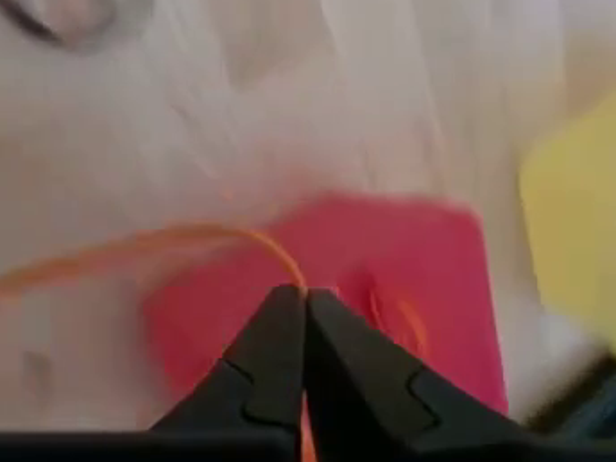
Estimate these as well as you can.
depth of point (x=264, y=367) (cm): 7
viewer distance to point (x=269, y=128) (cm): 24
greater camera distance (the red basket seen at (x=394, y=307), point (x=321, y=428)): red basket seen at (x=394, y=307)
